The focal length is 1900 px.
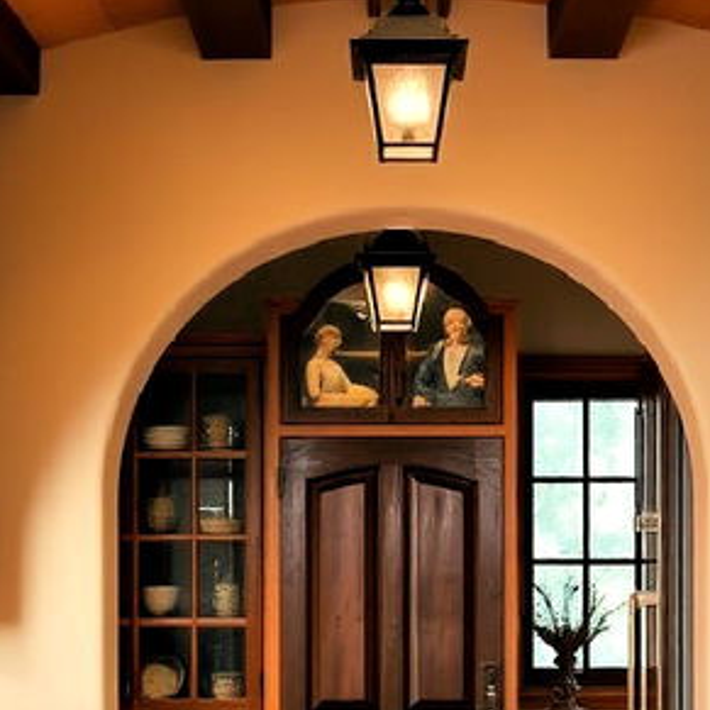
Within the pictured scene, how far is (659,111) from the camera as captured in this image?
4556mm

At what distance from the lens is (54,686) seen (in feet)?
14.7

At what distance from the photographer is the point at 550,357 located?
7438mm

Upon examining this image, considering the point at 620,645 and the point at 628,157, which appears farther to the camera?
the point at 620,645

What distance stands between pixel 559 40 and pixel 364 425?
8.72 ft

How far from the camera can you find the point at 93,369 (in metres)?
4.55

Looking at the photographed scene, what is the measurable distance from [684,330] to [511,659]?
2598 millimetres

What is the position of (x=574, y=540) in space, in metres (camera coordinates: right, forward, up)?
(0.88, 7.52, -0.74)

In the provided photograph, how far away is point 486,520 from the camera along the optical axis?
6.87 metres

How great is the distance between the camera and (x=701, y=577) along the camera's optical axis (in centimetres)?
448

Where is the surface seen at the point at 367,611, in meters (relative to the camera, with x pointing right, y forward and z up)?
(0.04, 6.88, -0.94)

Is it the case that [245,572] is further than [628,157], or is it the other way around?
[245,572]

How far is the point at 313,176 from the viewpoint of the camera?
4557 mm

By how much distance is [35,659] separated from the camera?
4485 millimetres

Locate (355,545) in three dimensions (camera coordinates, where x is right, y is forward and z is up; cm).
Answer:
(0, 689, -69)

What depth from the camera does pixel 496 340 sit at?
6.86 meters

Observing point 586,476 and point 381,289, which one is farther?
point 586,476

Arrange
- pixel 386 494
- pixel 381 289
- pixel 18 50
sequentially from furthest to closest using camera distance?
pixel 386 494 > pixel 381 289 > pixel 18 50

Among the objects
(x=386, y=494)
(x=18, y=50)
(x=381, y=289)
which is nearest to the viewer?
(x=18, y=50)

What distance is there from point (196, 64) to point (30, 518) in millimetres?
1152

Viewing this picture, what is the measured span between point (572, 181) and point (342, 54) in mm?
627

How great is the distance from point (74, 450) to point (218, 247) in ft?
1.94

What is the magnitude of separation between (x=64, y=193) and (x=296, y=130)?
58 cm
